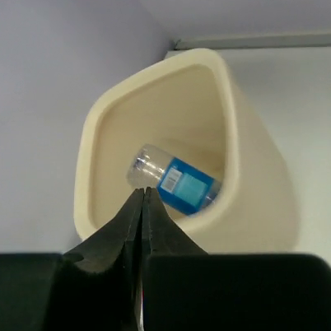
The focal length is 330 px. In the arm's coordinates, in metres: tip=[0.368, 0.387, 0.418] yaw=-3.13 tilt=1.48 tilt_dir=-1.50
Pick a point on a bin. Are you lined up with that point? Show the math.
Bin: pixel (266, 202)
Where the gripper would land, going straight down: (329, 303)
Offset right in the picture ≈ 0.000 m
Offset up in the picture ≈ 0.072 m
Picture right, in the arm's axes = (cos(yaw), sin(yaw)) = (cos(-3.13), sin(-3.13)) = (-1.000, -0.012)
Picture up, in the arm's axes = (-sin(yaw), cos(yaw)) = (0.012, -1.000)
Move = offset right · picture right + offset up · picture up = 0.000 · (-1.000, -0.012) + 0.072 · (0.012, -1.000) = (0.001, -0.072) m
Target = tip + move = (0.368, 0.387) + (0.001, -0.072) = (0.369, 0.315) m
Distance to move = √(0.001² + (-0.072)²) = 0.072 m
Lined up (within 0.02 m)? 0.072 ≥ 0.02, so no
